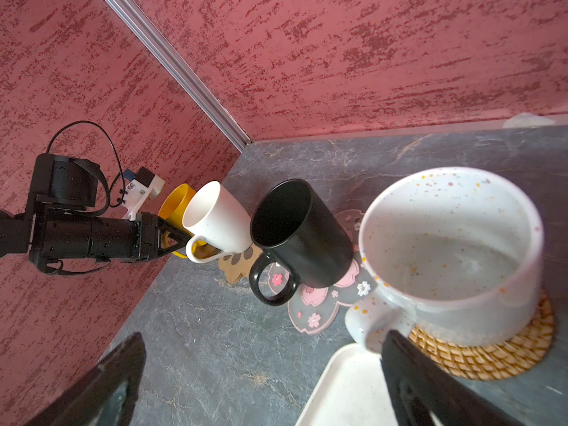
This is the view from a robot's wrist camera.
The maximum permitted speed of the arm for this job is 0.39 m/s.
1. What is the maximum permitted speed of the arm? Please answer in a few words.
0.39 m/s
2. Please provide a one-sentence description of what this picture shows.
Several mugs, including a black one and white ones, stand on a dark grey surface with coasters against a reddish-pink backdrop, while a black robotic arm reaches in from the left.
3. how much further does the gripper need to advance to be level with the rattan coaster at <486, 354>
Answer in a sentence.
Moving straight along its axis, the tool tip reaches the level of the rattan coaster at <486, 354> after 0.047 metres.
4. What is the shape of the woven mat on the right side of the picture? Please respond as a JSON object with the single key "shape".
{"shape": "round"}
